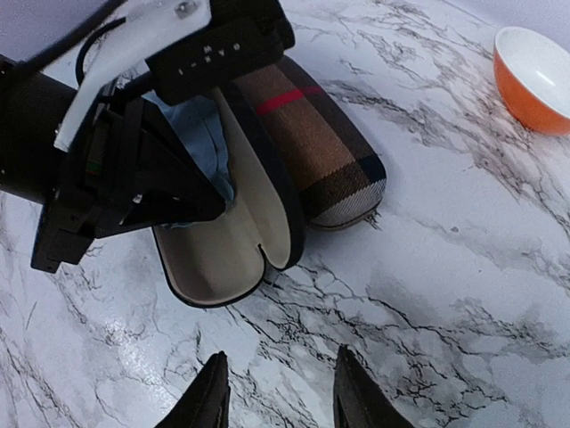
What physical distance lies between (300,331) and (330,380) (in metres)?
0.036

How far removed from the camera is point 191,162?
0.158 m

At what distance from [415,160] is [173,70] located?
18.3 cm

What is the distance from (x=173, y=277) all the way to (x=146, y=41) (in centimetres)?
13.3

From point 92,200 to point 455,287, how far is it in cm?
20.2

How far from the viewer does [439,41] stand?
0.265 metres

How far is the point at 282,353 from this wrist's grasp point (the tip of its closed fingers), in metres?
0.084

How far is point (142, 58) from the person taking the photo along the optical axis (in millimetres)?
81

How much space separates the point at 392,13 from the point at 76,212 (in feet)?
1.211

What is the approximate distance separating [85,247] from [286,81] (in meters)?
0.166

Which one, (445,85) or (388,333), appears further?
(445,85)

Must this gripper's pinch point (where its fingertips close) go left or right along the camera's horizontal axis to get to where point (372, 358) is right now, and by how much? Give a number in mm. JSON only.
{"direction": "right", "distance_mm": 55}

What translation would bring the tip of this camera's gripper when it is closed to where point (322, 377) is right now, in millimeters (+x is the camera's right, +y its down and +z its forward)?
(25, 46, 68)

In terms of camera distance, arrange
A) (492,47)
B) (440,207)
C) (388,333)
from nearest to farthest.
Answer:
1. (388,333)
2. (440,207)
3. (492,47)

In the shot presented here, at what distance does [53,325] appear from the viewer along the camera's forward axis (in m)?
0.193

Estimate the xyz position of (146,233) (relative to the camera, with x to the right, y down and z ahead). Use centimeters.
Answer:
(-9.8, 1.6, 21.5)

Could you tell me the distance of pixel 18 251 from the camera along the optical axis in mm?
228

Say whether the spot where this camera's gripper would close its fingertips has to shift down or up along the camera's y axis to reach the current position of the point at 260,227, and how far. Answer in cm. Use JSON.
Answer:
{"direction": "up", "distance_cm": 4.2}

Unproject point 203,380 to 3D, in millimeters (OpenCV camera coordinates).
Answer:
(-20, 46, 74)

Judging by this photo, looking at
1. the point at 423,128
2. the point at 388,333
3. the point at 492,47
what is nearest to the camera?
the point at 388,333

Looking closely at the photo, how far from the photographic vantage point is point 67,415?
0.530ft

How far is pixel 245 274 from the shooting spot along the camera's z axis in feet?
0.605

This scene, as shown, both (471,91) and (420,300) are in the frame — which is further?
(471,91)

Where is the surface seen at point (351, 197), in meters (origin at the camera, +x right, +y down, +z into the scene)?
(0.041, -0.008, 0.170)

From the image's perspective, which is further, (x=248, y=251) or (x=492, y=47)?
(x=492, y=47)

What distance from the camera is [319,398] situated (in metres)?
0.157

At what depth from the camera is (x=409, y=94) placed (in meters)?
0.238
